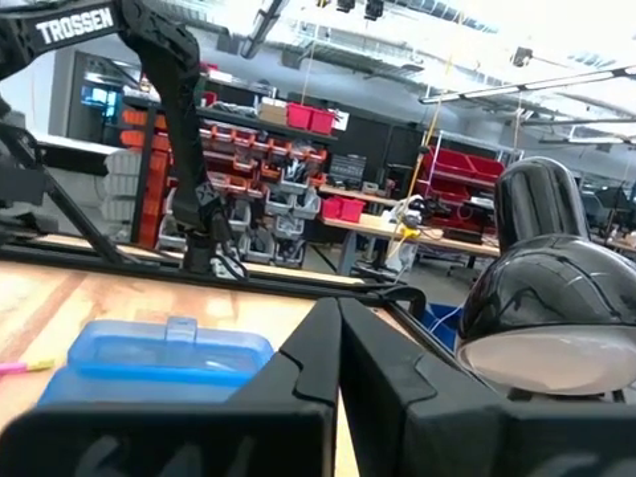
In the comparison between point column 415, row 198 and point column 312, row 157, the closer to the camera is point column 312, row 157.
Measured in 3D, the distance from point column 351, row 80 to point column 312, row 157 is 2.7 m.
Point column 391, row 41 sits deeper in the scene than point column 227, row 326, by 3.9 m.
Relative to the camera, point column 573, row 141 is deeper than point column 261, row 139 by 2.7 m.
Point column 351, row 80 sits 4.6 m from the camera.
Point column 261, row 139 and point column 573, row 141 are 4.1 m apart.
